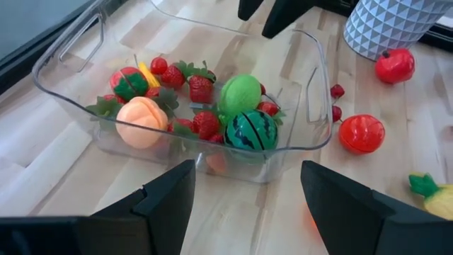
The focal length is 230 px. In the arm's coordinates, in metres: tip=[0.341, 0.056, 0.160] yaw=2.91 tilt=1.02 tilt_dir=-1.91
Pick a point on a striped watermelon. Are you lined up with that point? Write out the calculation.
Striped watermelon: at (250, 131)
Spot straight below the gripper: (213, 242)
Gap right in the picture ≈ 0.026 m
Gap up in the picture ≈ 0.093 m
Picture right, in the arm's axes = (cos(yaw), sin(yaw)) = (cos(2.91), sin(2.91)) = (-0.973, 0.230)
Picture up, in the arm's axes = (-sin(yaw), cos(yaw)) = (-0.230, -0.973)
Move = gap right × picture right + gap up × picture up = 0.026 × (-0.973, 0.230) + 0.093 × (-0.230, -0.973) = (-0.047, -0.085) m
Goal = tip + move = (0.341, 0.056) + (-0.047, -0.085) = (0.294, -0.029) m
Distance to move = √((-0.047)² + (-0.085)²) = 0.097 m
Lined up (within 0.02 m)? 0.097 ≥ 0.02, so no
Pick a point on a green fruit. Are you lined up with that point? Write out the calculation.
Green fruit: at (240, 93)
Spot straight below the gripper: (213, 242)
Gap right in the picture ≈ 0.020 m
Gap up in the picture ≈ 0.158 m
Picture right, in the arm's axes = (cos(yaw), sin(yaw)) = (cos(2.91), sin(2.91)) = (-0.973, 0.230)
Picture up, in the arm's axes = (-sin(yaw), cos(yaw)) = (-0.230, -0.973)
Move = gap right × picture right + gap up × picture up = 0.020 × (-0.973, 0.230) + 0.158 × (-0.230, -0.973) = (-0.056, -0.149) m
Goal = tip + move = (0.341, 0.056) + (-0.056, -0.149) = (0.285, -0.093) m
Distance to move = √((-0.056)² + (-0.149)²) = 0.159 m
Lined up (within 0.02 m)? 0.159 ≥ 0.02, so no
